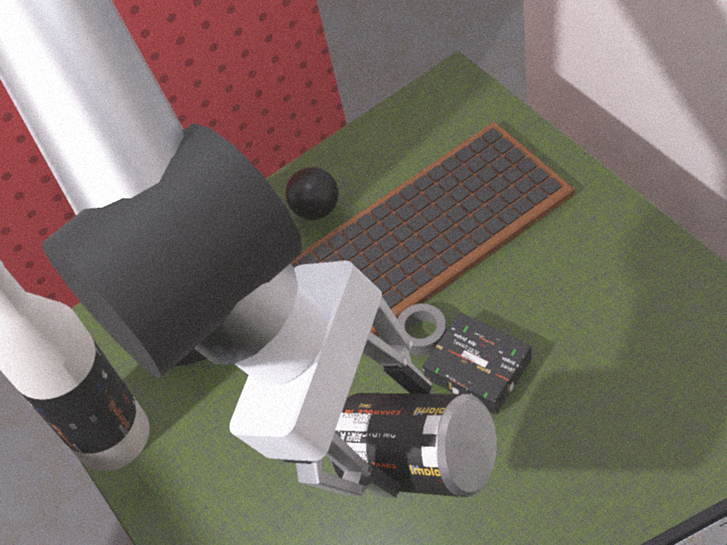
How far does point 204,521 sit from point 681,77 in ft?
2.187

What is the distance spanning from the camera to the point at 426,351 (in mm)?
1050

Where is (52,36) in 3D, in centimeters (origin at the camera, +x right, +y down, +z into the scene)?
(-17.7, -13.4, 61.4)

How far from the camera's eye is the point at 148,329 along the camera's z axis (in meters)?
0.595

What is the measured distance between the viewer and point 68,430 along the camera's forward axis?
0.964 m

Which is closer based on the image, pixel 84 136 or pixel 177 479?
pixel 84 136

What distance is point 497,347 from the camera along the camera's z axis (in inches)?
40.06

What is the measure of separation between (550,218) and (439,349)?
203 millimetres

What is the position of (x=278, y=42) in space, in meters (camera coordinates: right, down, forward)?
(-0.126, -0.343, 1.608)

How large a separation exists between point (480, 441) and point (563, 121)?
72.1 cm

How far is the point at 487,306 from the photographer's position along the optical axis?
3.531 ft

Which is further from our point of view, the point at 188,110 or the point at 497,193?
the point at 188,110

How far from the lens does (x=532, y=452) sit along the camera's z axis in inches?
38.66

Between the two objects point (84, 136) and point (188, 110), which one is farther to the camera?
point (188, 110)

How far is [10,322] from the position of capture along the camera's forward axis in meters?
0.855

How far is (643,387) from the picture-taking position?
3.287 ft

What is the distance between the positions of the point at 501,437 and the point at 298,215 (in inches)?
12.89
